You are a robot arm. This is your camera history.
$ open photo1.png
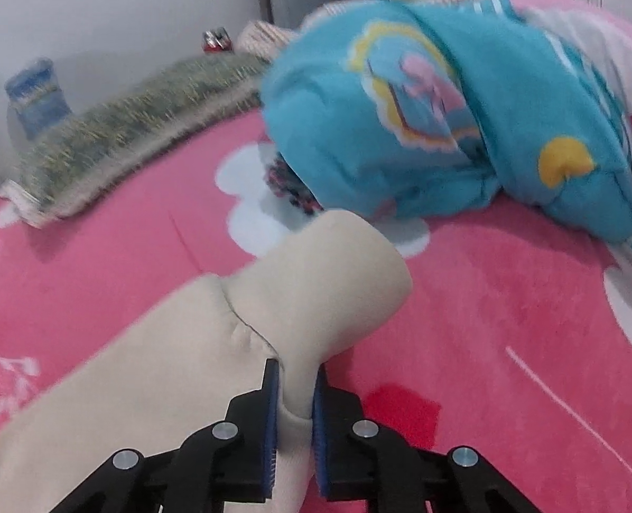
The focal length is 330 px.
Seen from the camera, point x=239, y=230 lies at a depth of 26.1 cm.
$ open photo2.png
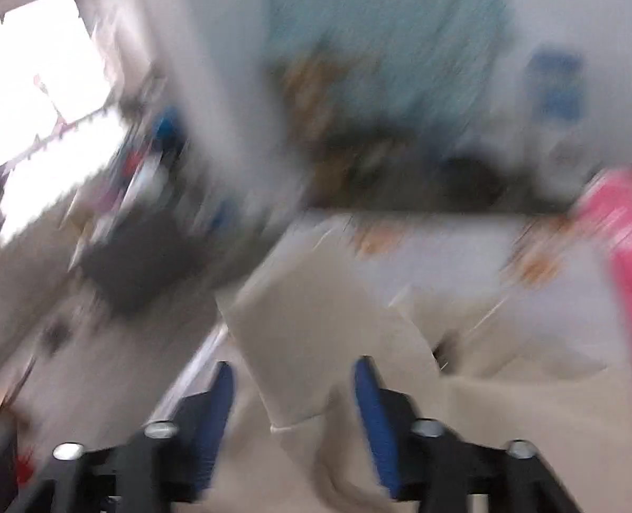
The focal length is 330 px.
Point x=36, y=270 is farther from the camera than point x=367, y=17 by 31.5 cm.
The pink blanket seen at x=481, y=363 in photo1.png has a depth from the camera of 16.7 cm.
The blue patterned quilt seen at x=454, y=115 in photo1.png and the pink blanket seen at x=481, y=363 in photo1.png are 17.7 cm apart.
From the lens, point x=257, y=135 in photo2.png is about 169.2 cm away.
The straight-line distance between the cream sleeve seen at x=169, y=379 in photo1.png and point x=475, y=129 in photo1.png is 28.4 cm.
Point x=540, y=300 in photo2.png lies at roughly 36.9 cm from the camera.
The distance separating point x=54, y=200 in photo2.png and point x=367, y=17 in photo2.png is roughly 239.0 cm.
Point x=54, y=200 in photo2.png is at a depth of 180.3 cm.
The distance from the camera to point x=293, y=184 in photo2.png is 169.5 cm.
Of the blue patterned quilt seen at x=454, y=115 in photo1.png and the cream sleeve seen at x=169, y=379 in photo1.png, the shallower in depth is the cream sleeve.
